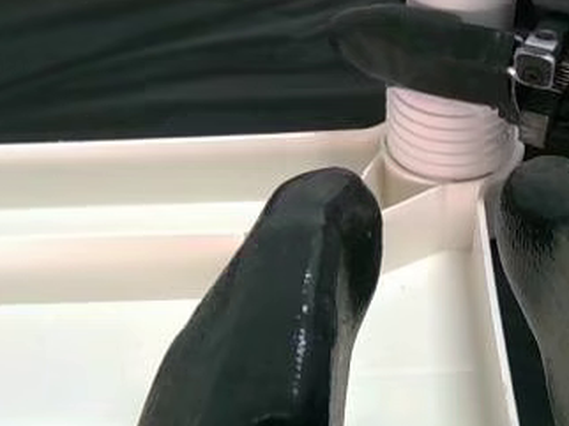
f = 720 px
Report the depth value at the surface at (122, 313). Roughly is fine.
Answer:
Roughly 0.24 metres
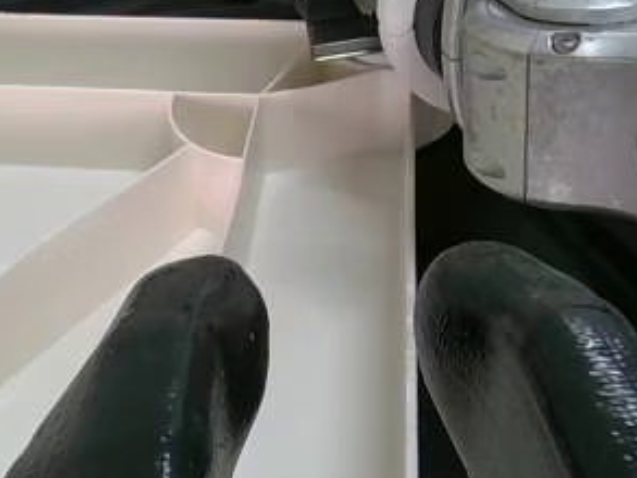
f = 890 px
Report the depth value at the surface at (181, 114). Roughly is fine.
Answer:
Roughly 0.27 metres
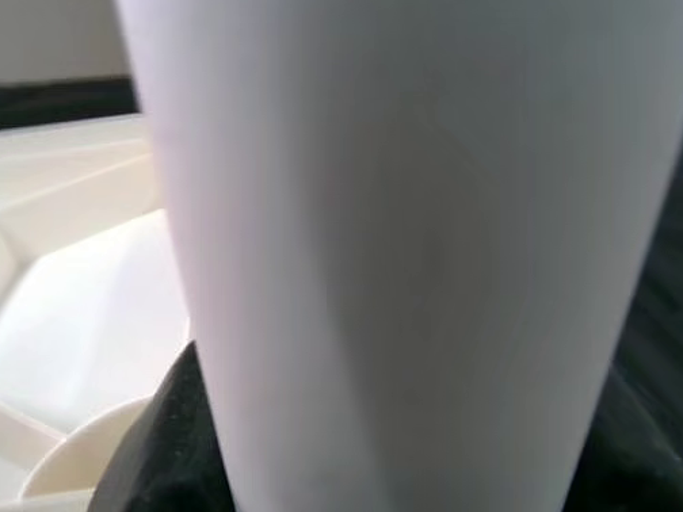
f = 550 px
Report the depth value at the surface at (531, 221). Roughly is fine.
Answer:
Roughly 0.05 metres
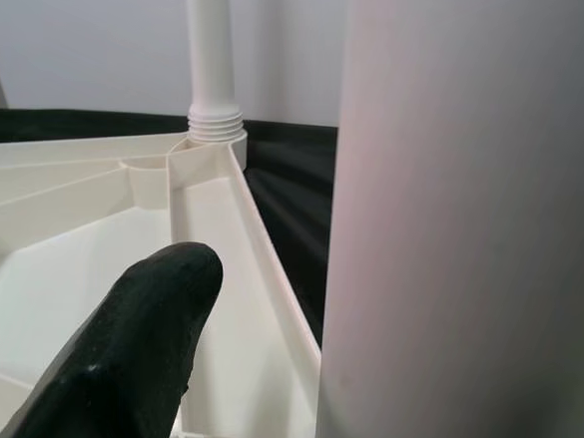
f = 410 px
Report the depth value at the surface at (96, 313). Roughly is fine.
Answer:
Roughly 0.08 metres
